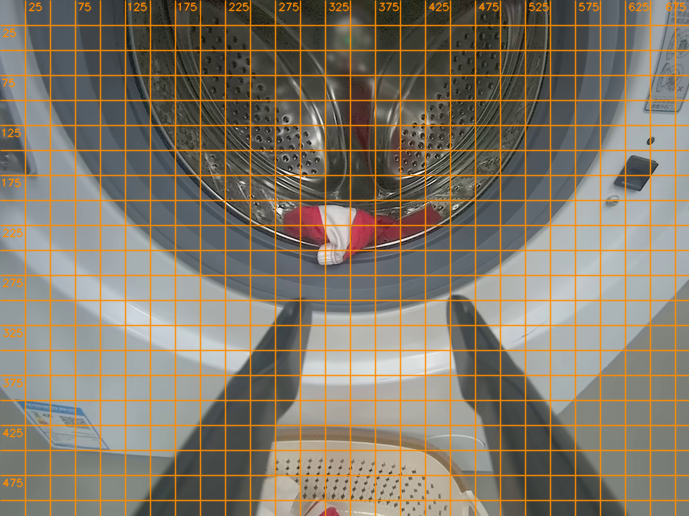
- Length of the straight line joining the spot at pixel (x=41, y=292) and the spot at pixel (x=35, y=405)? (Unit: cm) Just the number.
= 18.6
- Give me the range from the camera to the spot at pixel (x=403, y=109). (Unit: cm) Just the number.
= 53.3
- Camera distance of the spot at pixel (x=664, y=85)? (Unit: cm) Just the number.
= 19.3
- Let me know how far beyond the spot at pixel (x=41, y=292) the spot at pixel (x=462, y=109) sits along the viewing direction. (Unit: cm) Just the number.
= 25.8
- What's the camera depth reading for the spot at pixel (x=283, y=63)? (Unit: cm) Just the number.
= 52.1
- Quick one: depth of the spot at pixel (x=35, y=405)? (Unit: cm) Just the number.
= 37.1
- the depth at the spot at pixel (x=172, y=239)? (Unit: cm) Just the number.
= 26.7
